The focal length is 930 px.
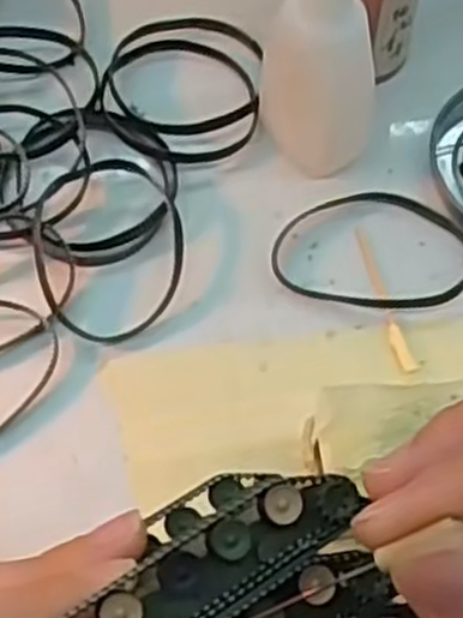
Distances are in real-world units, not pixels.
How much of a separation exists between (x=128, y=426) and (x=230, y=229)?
0.083 meters

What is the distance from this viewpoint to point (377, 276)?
32.6 cm

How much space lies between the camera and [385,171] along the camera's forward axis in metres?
0.349

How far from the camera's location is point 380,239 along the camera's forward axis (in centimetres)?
33.5

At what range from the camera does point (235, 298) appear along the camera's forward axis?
0.323 m

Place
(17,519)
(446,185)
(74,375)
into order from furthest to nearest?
(446,185)
(74,375)
(17,519)

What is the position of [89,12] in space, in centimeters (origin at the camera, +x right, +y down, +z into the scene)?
(-5.7, -11.9, 38.8)

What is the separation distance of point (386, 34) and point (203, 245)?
0.345ft

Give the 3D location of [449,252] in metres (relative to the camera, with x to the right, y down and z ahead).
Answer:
(0.077, -0.020, 0.330)

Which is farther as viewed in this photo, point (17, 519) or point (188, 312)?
point (188, 312)

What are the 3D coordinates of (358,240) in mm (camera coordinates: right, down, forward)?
(45, -24, 335)

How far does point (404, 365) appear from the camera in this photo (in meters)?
0.309

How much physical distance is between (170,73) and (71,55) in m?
0.039

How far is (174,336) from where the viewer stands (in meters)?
0.315

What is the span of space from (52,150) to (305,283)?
10.3cm

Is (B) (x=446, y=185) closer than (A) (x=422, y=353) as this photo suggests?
No

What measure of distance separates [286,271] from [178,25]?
0.391 ft

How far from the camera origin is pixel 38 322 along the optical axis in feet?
1.030

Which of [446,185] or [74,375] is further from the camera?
[446,185]

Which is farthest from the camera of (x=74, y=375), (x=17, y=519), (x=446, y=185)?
(x=446, y=185)

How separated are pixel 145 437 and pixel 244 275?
68 millimetres

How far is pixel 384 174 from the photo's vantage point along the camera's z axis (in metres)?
0.349

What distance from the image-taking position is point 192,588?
178 millimetres
